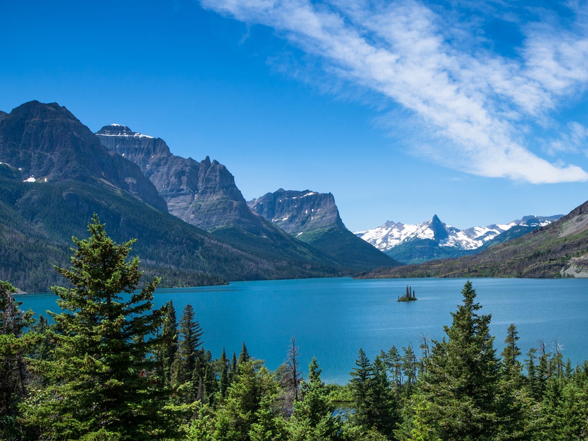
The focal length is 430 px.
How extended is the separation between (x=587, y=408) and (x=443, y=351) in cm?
1414

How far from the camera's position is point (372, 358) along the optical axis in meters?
73.1

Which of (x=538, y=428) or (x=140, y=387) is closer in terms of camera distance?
(x=140, y=387)

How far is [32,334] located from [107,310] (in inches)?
259

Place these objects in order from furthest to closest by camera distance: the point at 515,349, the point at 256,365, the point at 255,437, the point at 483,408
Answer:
the point at 256,365 > the point at 515,349 > the point at 255,437 > the point at 483,408

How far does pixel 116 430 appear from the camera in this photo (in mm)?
17090

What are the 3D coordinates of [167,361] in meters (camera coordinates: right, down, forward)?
(-15.32, 19.36, 64.26)

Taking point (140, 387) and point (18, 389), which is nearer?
point (140, 387)

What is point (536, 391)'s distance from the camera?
38.1 metres

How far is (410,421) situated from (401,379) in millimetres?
43578

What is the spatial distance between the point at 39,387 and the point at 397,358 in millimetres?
44157

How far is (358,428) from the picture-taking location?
24633 mm

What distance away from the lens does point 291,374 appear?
59.8 meters

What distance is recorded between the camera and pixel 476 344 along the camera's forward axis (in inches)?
873

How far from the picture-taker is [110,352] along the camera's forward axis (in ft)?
57.8

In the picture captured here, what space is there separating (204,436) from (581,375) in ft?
144

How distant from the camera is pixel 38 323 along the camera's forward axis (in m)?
39.5

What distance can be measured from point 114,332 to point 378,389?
1015 inches

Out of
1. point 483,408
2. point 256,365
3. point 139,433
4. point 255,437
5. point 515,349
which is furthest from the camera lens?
point 256,365

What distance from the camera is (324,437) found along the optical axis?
23.0m

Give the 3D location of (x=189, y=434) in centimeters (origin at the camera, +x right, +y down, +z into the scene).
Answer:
(-354, 822, 1782)

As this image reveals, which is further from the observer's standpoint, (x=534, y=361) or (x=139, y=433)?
(x=534, y=361)

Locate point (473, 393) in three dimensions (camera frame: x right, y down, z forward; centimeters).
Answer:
(1014, 984, 2216)
